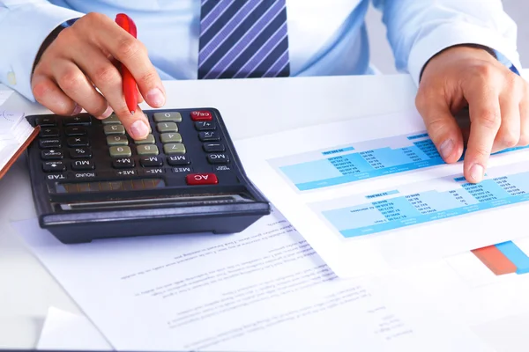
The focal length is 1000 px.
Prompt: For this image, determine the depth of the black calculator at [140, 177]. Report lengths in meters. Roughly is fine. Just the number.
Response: 0.68

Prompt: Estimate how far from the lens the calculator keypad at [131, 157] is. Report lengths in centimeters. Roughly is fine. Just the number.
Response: 70

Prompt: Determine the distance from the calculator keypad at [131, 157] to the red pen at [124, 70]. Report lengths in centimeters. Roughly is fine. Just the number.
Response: 7

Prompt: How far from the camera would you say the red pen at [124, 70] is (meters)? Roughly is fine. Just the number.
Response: 0.73

